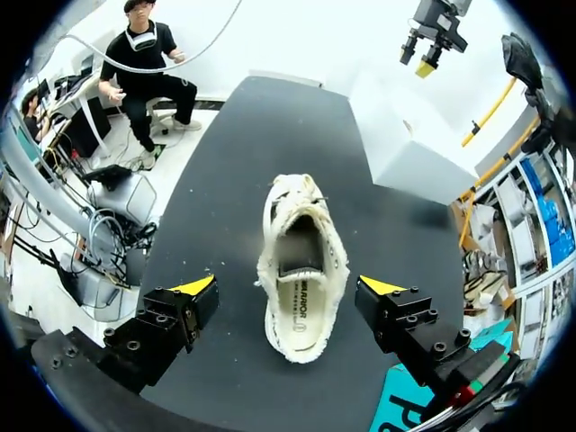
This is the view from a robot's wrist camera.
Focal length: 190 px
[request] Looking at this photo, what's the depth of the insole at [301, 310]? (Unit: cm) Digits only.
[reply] 22.8
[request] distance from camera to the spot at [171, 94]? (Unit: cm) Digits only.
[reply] 95.5
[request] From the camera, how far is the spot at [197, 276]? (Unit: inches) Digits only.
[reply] 9.3
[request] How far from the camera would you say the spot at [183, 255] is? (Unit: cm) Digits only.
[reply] 24.4
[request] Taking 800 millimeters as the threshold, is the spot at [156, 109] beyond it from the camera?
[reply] Yep.
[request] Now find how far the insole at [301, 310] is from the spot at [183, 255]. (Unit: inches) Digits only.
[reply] 7.3
